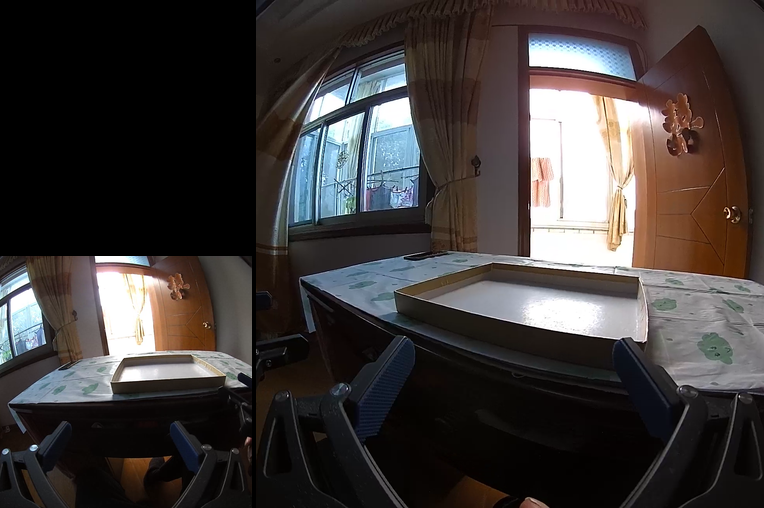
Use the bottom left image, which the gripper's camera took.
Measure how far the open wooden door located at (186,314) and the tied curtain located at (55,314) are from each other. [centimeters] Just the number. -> 130.1
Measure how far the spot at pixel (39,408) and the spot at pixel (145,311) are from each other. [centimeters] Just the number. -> 308.6
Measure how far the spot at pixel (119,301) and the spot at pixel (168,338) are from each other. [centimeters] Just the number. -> 186.5
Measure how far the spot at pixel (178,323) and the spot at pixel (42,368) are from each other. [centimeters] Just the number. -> 155.1
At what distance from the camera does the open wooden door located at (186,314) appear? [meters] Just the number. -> 0.946
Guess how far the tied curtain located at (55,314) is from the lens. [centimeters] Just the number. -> 89.1
